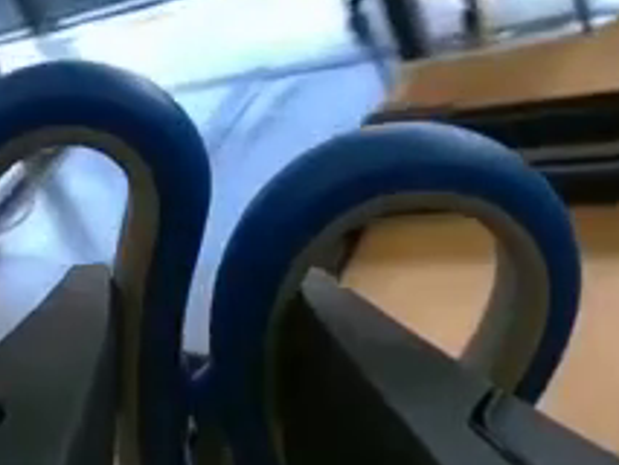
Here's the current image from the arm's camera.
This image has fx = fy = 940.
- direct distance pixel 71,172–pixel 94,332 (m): 2.81
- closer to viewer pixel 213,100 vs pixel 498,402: pixel 498,402
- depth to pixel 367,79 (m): 2.55
